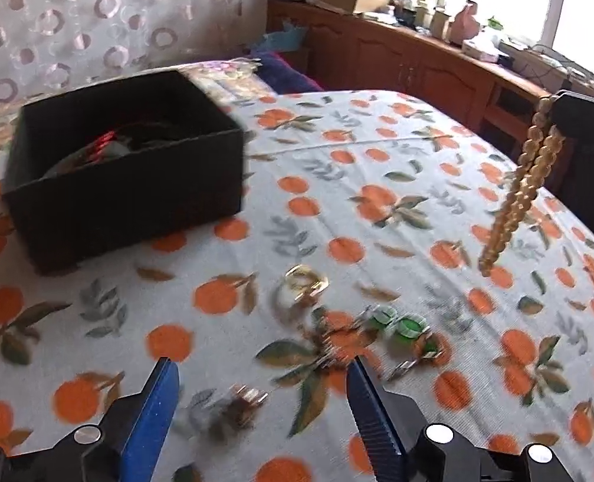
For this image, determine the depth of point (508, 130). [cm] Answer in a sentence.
The distance from the camera to point (508, 130) is 109.4 cm.
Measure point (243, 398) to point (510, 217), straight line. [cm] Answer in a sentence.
A straight line from point (243, 398) to point (510, 217) would be 14.7 cm long.
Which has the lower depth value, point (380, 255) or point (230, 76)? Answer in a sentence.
Of point (380, 255) and point (230, 76), the lower depth value goes to point (380, 255).
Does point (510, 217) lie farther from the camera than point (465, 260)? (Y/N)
N
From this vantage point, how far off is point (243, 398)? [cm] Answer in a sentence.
Looking through the camera, point (243, 398) is about 13.0 cm away.
